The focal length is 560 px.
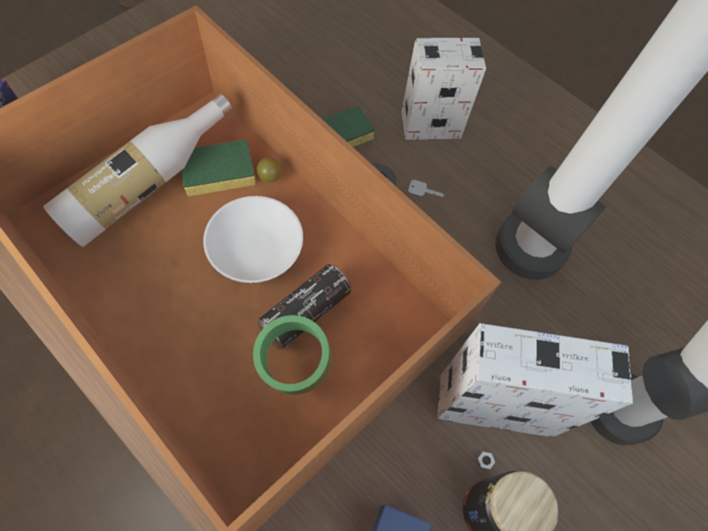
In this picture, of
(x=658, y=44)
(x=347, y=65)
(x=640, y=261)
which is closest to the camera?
(x=658, y=44)

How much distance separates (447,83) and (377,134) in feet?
0.528

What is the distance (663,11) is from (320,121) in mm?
2226

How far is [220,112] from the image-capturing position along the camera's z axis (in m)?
0.850

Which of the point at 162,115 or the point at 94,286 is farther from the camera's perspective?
the point at 162,115

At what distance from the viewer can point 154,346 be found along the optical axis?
30.13 inches

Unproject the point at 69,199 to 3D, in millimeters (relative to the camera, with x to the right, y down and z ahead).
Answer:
(-394, -91, 768)

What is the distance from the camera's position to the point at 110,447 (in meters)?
1.440

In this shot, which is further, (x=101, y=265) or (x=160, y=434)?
(x=101, y=265)

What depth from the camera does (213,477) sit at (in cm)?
69.7

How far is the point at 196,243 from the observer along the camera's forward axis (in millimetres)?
838

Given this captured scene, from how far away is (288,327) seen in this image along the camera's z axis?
714 mm

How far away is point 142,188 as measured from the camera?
0.803 meters

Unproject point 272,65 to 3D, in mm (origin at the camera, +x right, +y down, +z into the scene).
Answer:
(-148, -362, 1007)

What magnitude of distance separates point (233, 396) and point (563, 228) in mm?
490

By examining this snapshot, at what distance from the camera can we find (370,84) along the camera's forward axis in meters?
1.001

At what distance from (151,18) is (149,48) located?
288 mm
